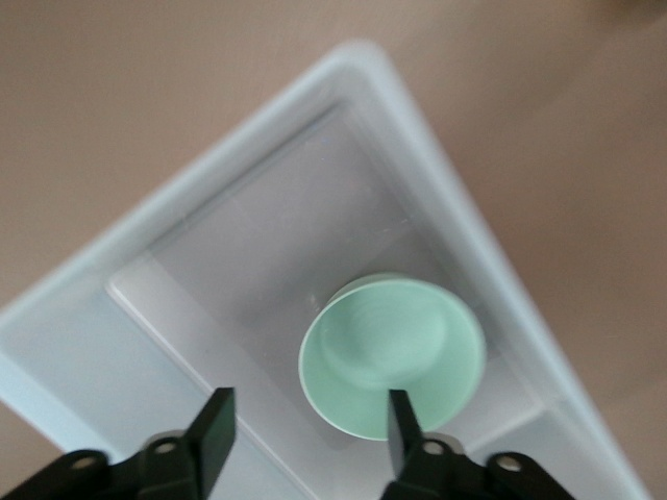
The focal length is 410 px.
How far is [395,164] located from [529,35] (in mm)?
113

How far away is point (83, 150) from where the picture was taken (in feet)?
0.878

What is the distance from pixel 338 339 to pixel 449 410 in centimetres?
9.5

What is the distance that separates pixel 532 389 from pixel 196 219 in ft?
0.984

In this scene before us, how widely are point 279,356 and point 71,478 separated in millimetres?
226

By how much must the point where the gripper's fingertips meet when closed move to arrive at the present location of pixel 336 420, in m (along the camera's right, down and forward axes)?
(0.010, 0.057, 0.125)

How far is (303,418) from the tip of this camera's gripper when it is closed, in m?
0.193

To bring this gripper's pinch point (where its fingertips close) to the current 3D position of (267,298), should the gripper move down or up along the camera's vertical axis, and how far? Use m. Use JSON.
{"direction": "up", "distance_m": 0.029}

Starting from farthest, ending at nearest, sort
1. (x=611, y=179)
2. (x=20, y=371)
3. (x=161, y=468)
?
1. (x=611, y=179)
2. (x=20, y=371)
3. (x=161, y=468)

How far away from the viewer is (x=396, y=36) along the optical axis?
0.249m

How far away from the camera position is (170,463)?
0.347 ft

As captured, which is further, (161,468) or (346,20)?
(346,20)

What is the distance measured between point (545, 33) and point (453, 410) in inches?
9.92

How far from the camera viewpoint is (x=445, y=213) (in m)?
0.283

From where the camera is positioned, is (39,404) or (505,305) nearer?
(39,404)

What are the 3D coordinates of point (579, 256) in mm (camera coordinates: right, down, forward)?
(181, 2, 298)

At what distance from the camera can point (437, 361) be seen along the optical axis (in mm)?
314

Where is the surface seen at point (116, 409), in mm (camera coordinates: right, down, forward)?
(-140, 99, 255)

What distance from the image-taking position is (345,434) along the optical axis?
34.7 centimetres

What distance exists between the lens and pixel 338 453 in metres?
0.354

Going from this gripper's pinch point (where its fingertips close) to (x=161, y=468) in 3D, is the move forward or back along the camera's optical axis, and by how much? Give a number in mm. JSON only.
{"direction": "back", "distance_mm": 61}

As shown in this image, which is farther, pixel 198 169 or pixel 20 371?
pixel 198 169

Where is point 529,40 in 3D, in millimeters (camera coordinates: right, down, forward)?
(121, -134, 251)

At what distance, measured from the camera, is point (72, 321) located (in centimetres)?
26.2

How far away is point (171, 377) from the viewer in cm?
30.8

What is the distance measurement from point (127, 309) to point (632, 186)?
14.86 inches

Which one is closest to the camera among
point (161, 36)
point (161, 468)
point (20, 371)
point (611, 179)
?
point (161, 468)
